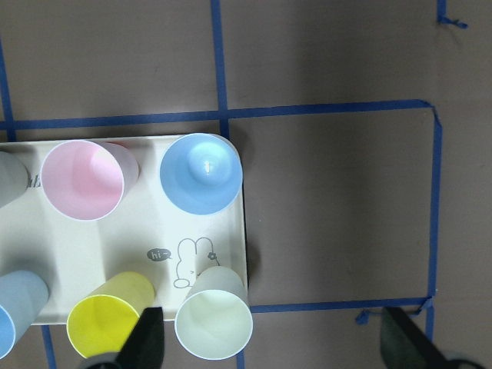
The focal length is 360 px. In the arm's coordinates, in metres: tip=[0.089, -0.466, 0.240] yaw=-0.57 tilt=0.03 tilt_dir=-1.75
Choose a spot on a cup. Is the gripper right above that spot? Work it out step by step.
Cup: pixel (88, 176)
Going straight down, the gripper lands at: (257, 204)
Gap right in the image ≈ -0.185 m
Gap up in the image ≈ 0.040 m
Image right, in the arm's axes = (cos(yaw), sin(yaw)) = (cos(-0.57), sin(-0.57)) = (0.842, -0.540)
Image up, in the arm's axes = (-sin(yaw), cos(yaw)) = (0.540, 0.842)
Move = gap right * image right + gap up * image up = -0.185 * (0.842, -0.540) + 0.040 * (0.540, 0.842) = (-0.134, 0.134) m
Target = tip + move = (0.089, -0.466) + (-0.134, 0.134) = (-0.045, -0.332) m
Length of the move = sqrt((-0.134)^2 + 0.134^2) = 0.190 m
Lined up (within 0.02 m)? 0.190 >= 0.02, so no
